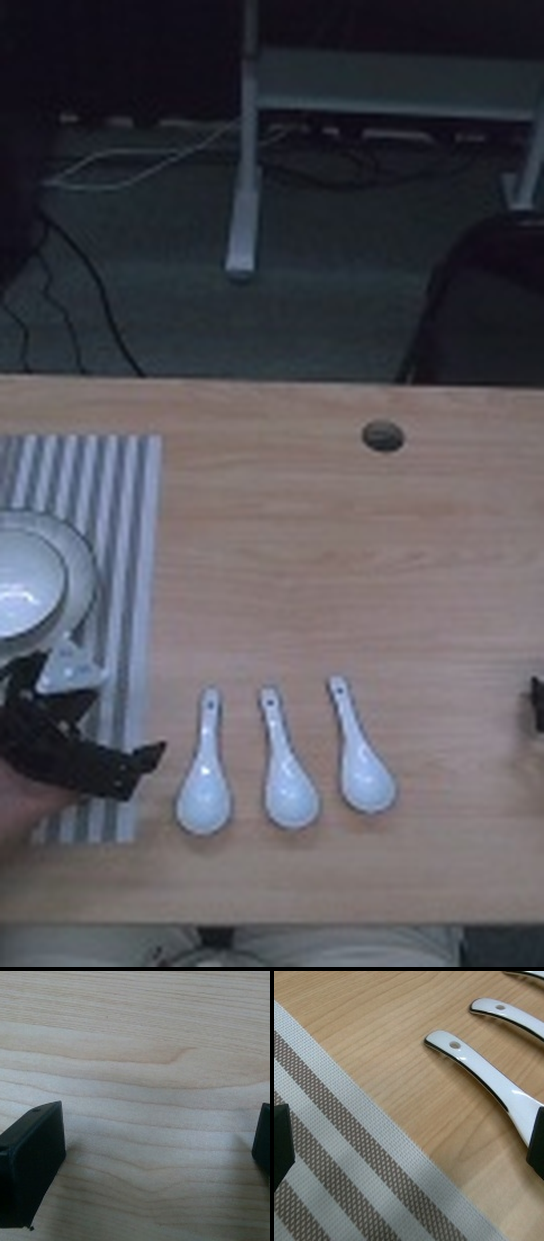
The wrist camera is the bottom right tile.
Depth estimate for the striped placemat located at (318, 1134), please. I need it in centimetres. 12.4cm
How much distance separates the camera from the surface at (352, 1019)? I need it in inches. 6.4in
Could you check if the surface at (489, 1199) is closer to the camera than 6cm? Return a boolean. false
